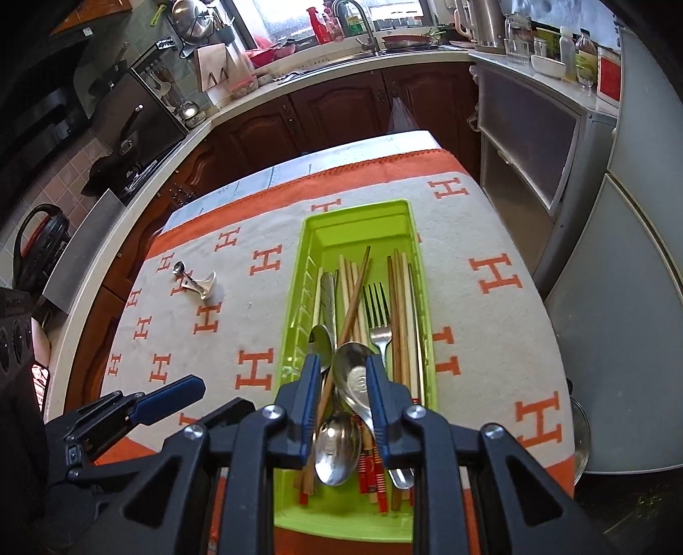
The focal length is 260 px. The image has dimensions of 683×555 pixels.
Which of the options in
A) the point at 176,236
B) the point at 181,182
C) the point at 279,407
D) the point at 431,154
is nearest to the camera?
the point at 279,407

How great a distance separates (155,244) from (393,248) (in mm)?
555

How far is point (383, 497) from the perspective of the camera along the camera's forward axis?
151 millimetres

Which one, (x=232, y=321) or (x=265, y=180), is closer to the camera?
(x=232, y=321)

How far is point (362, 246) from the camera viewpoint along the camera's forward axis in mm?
294

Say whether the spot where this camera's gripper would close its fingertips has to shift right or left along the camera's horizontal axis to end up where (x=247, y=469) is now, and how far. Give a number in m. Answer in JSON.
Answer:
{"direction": "left", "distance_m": 0.025}

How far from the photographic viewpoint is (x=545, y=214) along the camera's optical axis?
1.754ft

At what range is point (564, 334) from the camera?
0.537 metres

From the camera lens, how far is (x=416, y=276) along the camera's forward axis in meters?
0.233

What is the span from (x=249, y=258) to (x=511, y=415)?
35.5cm

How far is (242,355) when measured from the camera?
26.6 cm

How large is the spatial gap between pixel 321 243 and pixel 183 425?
275 mm

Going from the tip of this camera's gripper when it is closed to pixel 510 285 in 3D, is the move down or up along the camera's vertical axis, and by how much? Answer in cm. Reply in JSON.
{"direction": "up", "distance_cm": 4.6}

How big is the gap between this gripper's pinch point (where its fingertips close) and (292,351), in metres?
0.092

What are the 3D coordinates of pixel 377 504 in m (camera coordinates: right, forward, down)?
(0.027, 0.152, 0.162)

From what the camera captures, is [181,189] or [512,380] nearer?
[512,380]

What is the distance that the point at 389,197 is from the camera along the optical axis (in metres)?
0.333

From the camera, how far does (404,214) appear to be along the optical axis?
0.875 feet

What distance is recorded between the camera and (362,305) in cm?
25.1

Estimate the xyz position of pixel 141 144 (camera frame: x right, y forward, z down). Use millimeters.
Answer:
(-767, 652, -574)

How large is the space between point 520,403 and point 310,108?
3.529 ft

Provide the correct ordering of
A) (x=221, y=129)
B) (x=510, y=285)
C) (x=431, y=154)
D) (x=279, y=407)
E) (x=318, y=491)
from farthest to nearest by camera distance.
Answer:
(x=221, y=129), (x=431, y=154), (x=510, y=285), (x=318, y=491), (x=279, y=407)

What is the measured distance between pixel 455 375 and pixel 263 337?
7.70 inches

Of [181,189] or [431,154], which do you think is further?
[181,189]

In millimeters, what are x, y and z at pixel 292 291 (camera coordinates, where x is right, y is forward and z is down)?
(-45, 230, -3)

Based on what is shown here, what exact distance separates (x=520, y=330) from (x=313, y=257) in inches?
8.75

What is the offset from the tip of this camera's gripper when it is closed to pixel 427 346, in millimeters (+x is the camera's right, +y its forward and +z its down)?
(59, 44, 0)
